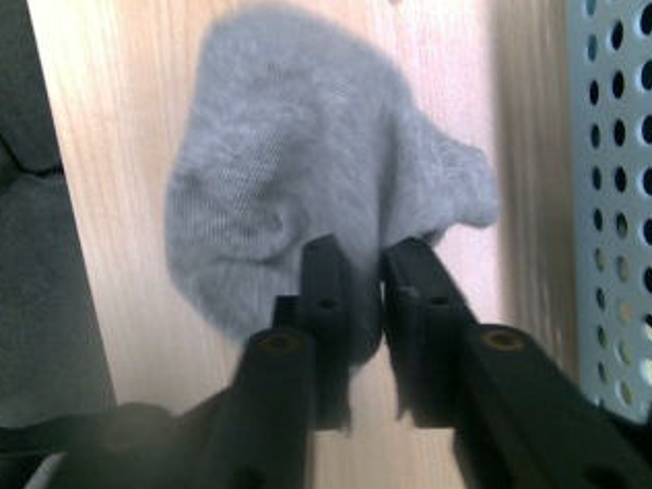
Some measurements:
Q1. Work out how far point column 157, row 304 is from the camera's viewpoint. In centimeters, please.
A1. 20.6 cm

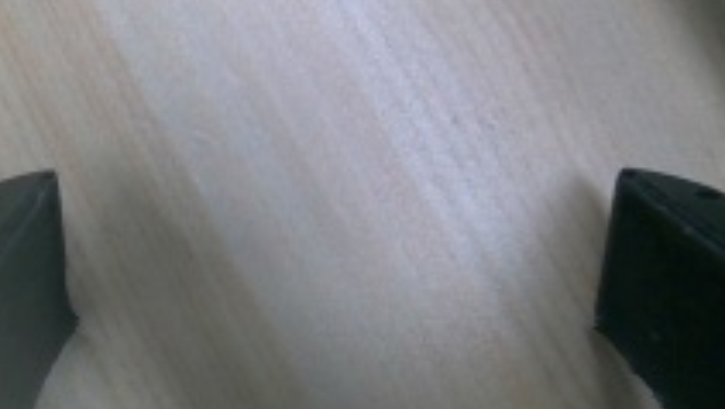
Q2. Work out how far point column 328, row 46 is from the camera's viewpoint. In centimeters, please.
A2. 10.9 cm

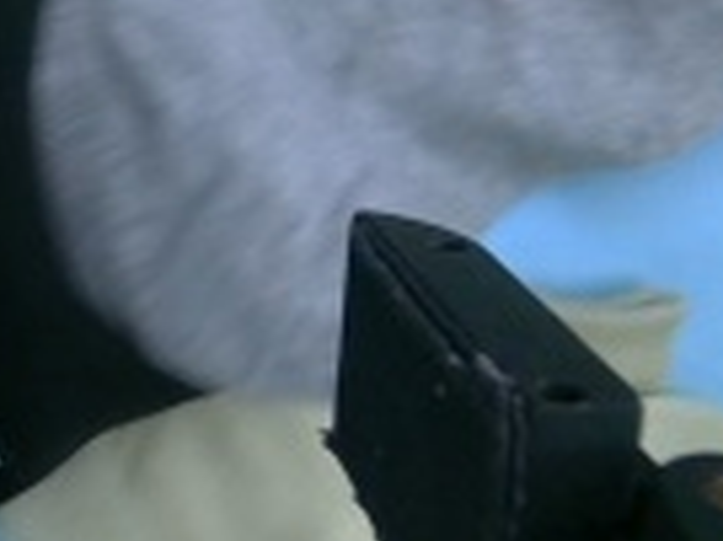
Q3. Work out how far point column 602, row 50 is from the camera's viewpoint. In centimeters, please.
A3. 18.2 cm

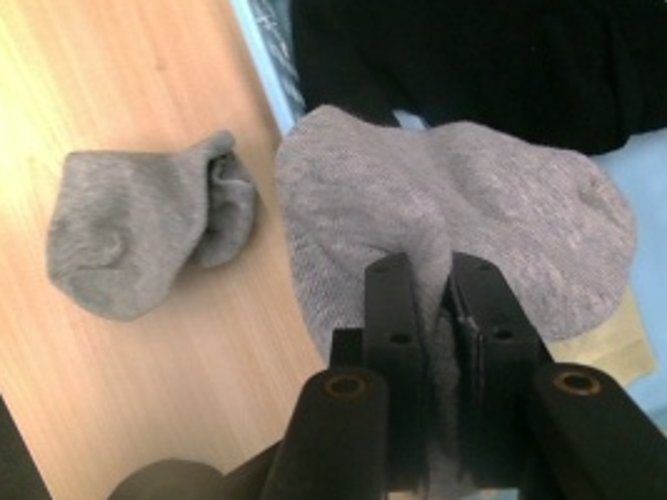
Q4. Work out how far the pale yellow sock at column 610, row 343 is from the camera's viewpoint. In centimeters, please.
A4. 26.8 cm

